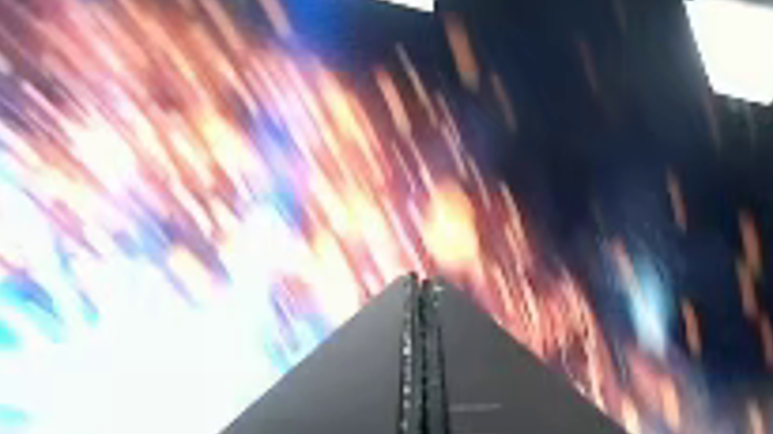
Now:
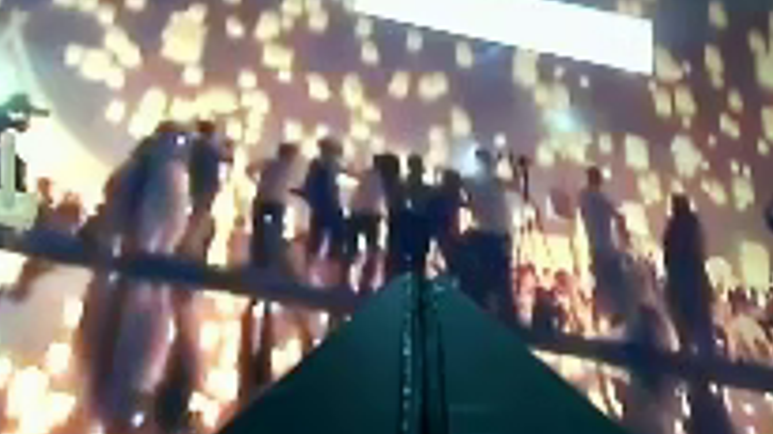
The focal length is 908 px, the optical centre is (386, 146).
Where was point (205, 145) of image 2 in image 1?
out of view
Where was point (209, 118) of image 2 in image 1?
out of view
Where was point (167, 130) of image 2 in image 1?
out of view
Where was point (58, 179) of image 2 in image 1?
out of view
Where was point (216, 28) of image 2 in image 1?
out of view
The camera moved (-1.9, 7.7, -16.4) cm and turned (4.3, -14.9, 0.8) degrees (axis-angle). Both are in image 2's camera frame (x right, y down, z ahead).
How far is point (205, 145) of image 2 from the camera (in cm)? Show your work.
Same point in image 1: out of view, so can't triangulate
Estimated depth ≈ 66.2 cm
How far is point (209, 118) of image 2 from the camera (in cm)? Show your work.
Same point in image 1: out of view, so can't triangulate
Estimated depth ≈ 67.5 cm
